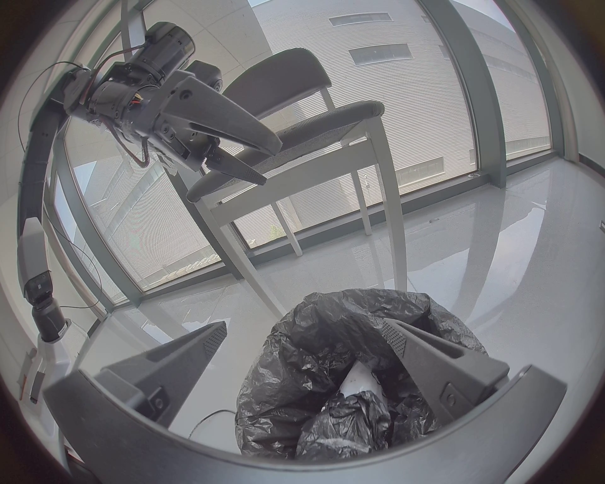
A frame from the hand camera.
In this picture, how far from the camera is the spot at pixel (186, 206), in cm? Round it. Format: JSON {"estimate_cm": 61}
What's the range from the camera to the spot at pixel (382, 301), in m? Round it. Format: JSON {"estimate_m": 0.16}
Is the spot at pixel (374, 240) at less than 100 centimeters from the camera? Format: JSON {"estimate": true}
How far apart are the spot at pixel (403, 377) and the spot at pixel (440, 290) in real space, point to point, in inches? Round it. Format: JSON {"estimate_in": 13}
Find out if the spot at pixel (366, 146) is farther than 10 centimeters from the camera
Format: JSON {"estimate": true}
